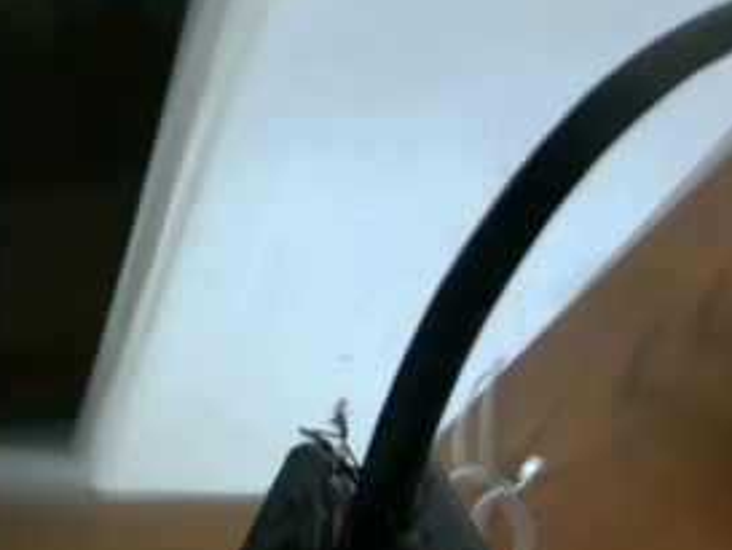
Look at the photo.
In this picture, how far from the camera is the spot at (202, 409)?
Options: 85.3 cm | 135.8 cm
85.3 cm
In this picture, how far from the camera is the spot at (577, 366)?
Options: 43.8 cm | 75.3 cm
75.3 cm
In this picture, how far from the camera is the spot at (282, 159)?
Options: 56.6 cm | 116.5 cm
56.6 cm
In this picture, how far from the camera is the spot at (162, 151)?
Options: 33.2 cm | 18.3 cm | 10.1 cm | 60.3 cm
60.3 cm
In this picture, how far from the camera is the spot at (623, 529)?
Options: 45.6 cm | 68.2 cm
68.2 cm
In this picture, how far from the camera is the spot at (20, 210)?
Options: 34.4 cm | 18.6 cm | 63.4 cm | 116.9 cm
116.9 cm
